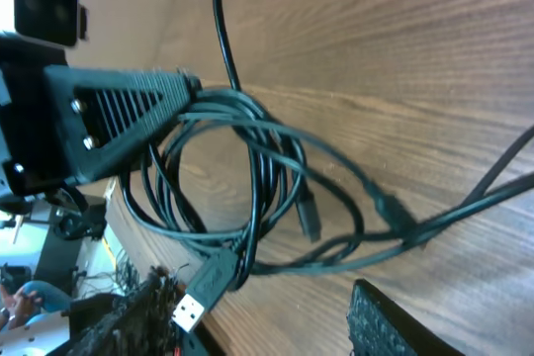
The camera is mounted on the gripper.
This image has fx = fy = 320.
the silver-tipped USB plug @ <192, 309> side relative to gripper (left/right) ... left
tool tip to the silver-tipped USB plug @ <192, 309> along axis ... 44 mm
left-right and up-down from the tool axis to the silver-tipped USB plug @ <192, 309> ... left by 36 mm; down by 53 mm
